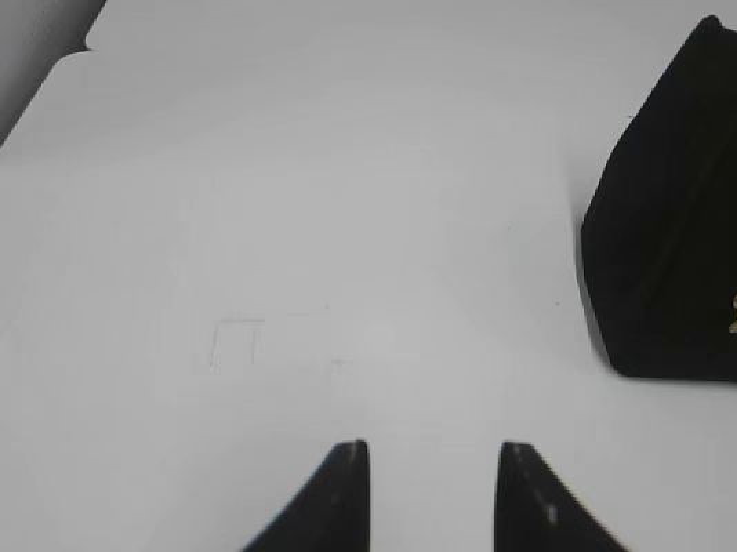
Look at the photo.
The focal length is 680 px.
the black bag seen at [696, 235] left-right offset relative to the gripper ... Right 140 mm.
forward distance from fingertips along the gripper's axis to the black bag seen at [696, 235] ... 249 mm.
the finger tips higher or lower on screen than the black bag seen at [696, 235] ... Lower.
